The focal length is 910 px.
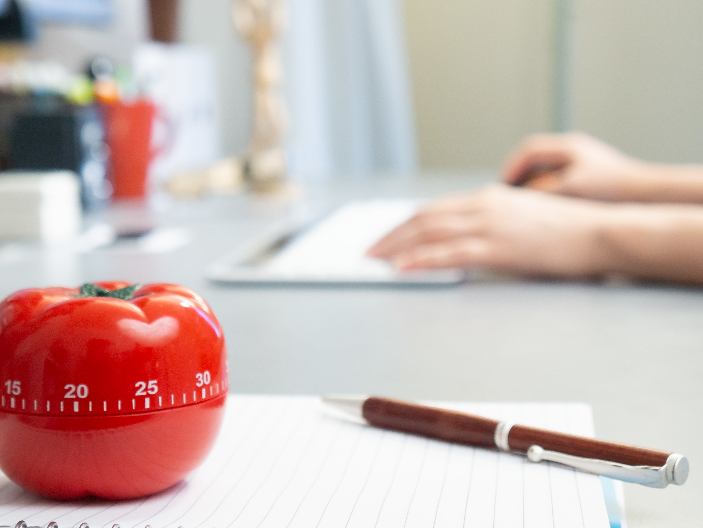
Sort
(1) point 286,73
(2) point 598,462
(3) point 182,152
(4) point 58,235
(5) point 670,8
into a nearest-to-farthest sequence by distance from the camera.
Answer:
(2) point 598,462
(4) point 58,235
(3) point 182,152
(1) point 286,73
(5) point 670,8

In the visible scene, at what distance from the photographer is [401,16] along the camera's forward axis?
270 cm

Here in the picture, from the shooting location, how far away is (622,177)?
103 cm

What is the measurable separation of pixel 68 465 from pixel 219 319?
0.30 meters

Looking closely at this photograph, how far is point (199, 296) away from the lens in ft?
1.06

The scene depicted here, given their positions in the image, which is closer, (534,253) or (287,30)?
(534,253)

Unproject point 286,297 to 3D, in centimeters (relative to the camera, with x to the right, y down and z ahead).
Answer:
(-5, 2, 67)

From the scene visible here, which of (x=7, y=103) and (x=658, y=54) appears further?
(x=658, y=54)

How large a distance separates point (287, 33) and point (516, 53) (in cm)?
89

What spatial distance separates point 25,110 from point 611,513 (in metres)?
0.95

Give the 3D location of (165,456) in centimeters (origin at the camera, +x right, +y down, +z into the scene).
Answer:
(-6, 6, 30)

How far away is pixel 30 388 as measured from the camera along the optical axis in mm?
291

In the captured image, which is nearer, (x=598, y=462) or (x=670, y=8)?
(x=598, y=462)

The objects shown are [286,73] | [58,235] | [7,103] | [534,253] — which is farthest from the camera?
[286,73]

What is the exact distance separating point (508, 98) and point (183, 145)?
1481mm

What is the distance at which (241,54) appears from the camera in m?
2.11

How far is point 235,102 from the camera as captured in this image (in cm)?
209

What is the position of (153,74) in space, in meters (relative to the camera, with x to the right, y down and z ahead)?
(-0.31, -0.30, 1.43)

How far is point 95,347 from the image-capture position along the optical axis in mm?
289

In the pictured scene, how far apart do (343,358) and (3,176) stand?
55cm

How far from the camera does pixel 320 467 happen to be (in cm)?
33

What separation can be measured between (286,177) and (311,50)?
0.96m

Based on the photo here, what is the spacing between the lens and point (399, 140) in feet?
7.69
